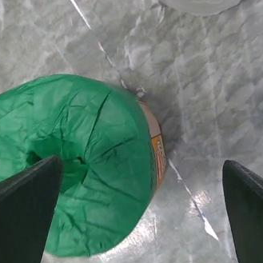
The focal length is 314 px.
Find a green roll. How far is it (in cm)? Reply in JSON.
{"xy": [82, 150], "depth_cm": 18.2}
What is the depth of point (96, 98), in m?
0.18
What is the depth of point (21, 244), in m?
0.11
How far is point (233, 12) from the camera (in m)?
0.27
